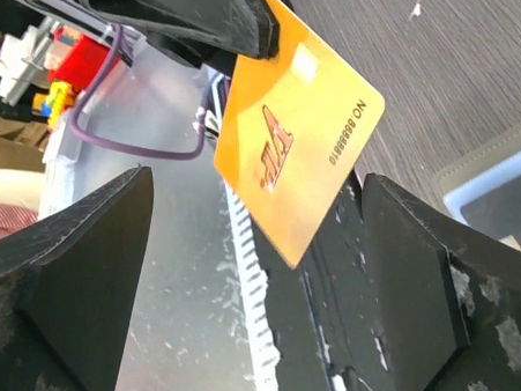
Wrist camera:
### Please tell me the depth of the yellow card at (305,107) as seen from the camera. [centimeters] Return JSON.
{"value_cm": 14.2}

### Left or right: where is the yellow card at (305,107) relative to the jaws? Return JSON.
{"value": "right"}

